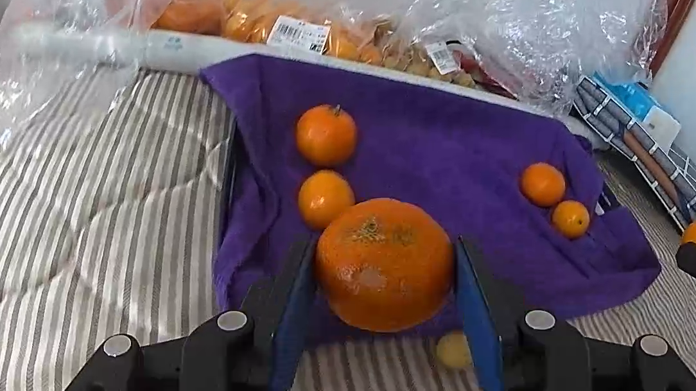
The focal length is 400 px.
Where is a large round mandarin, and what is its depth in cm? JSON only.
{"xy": [385, 264], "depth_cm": 10.1}
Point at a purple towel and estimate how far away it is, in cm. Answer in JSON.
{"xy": [456, 149], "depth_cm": 33.8}
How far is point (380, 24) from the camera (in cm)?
42.6
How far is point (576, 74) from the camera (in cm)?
44.5
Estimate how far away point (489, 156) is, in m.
0.351
